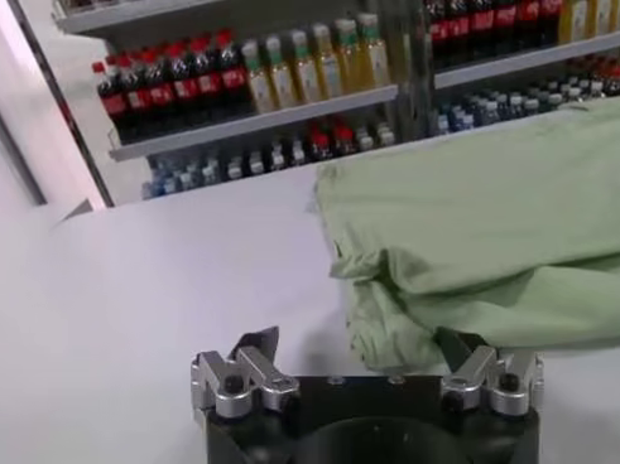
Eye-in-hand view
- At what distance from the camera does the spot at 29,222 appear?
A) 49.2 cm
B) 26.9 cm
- A
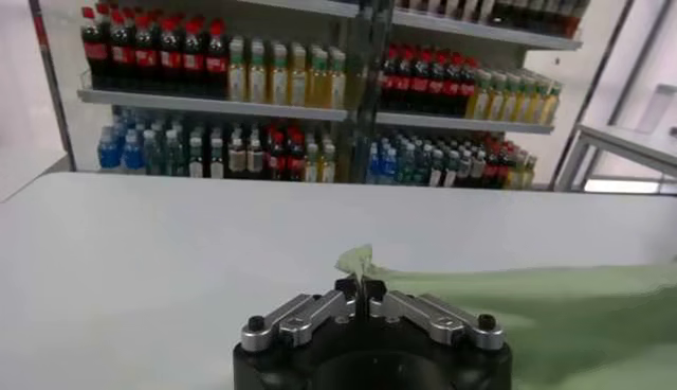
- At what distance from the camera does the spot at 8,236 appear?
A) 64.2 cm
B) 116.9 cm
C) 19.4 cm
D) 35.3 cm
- D
